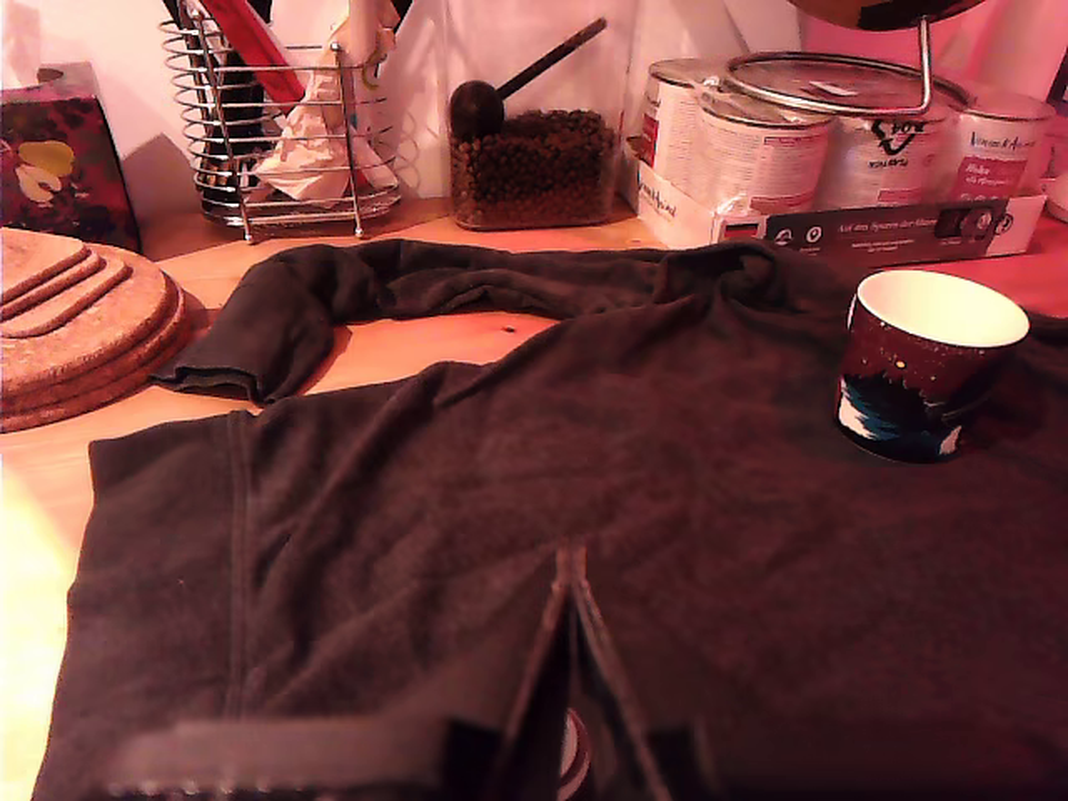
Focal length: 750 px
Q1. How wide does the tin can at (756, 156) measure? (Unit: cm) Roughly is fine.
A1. about 9 cm

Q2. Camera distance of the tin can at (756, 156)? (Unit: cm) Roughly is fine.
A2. about 54 cm

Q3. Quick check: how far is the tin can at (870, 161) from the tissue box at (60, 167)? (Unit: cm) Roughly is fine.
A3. about 57 cm

